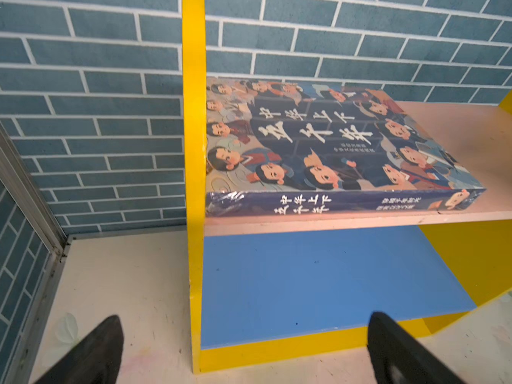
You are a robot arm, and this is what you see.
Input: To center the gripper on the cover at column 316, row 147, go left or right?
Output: Right
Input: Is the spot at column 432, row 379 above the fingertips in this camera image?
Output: No
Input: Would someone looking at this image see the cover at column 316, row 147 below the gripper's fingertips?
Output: No
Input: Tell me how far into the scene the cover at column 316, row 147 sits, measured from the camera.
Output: 22.2 cm
